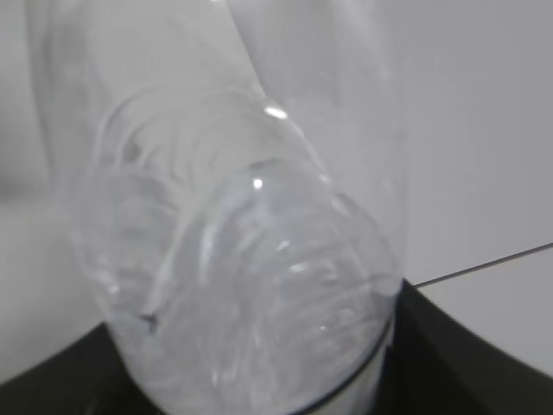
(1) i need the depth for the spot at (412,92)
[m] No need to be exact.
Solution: Roughly 0.38 metres.
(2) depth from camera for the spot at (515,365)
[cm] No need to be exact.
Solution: Its depth is about 7 centimetres.
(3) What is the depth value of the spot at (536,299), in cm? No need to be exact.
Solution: 34 centimetres from the camera.
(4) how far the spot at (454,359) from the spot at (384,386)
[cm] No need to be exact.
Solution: About 3 centimetres apart.
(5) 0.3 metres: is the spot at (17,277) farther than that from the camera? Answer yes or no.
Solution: no
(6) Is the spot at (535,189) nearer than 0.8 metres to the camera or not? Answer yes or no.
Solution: yes
